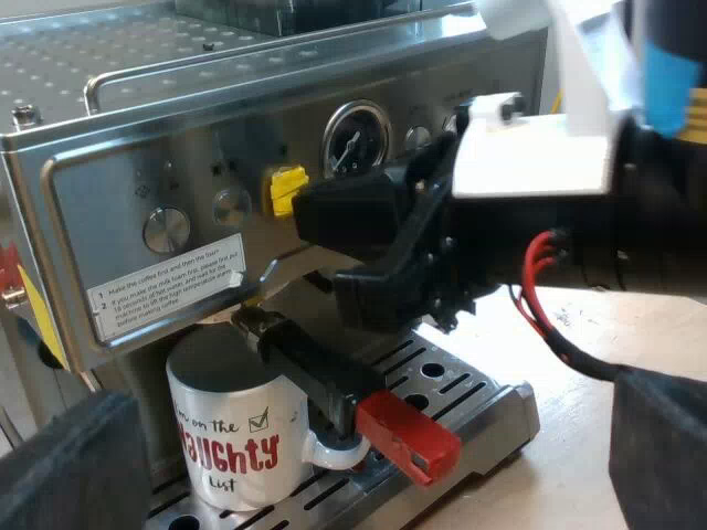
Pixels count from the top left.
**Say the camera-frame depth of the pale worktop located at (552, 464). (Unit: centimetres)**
52.3 cm

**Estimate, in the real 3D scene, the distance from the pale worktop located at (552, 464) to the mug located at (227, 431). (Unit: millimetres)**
268 mm

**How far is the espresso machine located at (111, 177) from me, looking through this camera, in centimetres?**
24.8 cm

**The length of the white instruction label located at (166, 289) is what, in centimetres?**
7.0 cm

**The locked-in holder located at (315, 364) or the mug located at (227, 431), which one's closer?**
The locked-in holder

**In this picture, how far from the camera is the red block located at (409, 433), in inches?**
11.1 in

